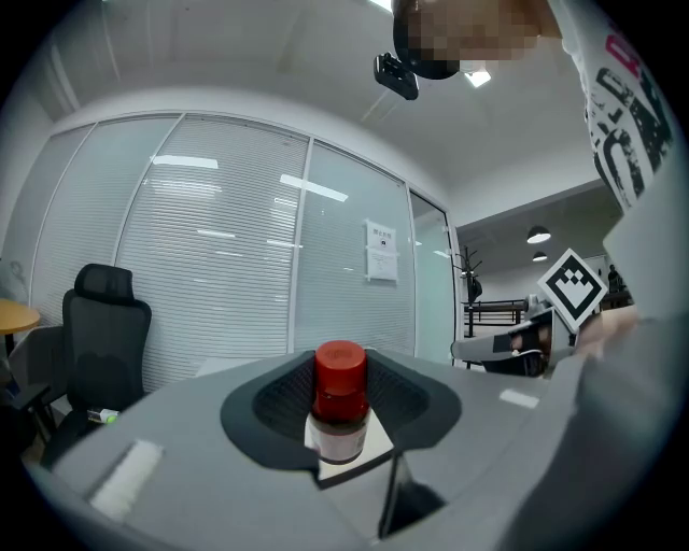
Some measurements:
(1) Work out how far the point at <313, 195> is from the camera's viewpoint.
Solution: I'd estimate 106.3 cm.
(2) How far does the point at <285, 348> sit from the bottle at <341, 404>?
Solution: 87.0 cm or so.
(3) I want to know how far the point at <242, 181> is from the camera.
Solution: 82.8 cm from the camera.
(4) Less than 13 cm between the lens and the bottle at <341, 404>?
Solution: Yes
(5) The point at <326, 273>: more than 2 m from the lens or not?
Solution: No
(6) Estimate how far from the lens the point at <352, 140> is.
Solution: 135.8 cm, roughly.
